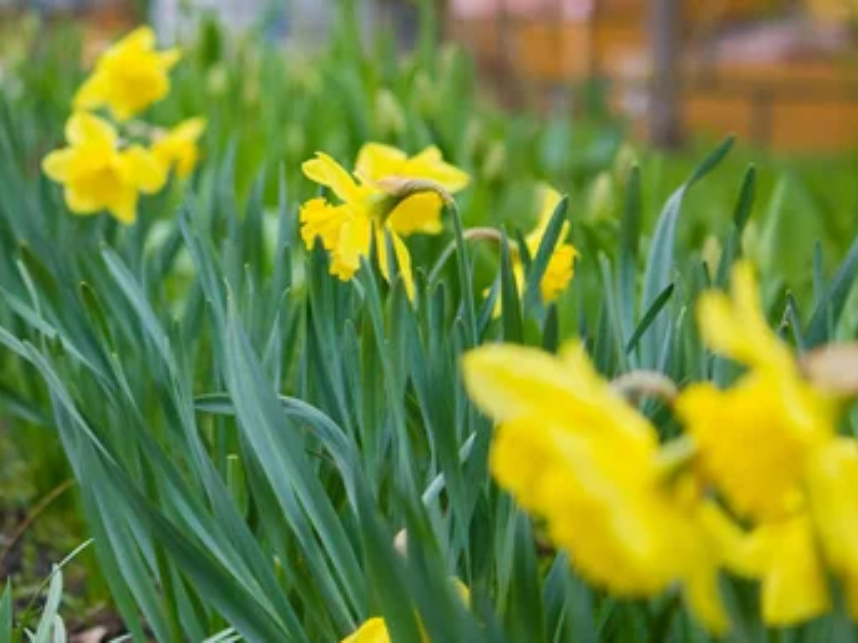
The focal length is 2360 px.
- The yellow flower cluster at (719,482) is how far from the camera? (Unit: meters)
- roughly 0.592 meters
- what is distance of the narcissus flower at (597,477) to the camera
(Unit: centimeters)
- roughly 57.6 centimeters
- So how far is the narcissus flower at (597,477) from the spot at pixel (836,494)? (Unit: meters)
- roughly 0.063 meters
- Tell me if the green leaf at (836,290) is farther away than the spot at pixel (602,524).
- yes
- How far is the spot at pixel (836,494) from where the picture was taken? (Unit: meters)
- roughly 0.588 meters
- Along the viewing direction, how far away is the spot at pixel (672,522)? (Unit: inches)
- roughly 23.1 inches
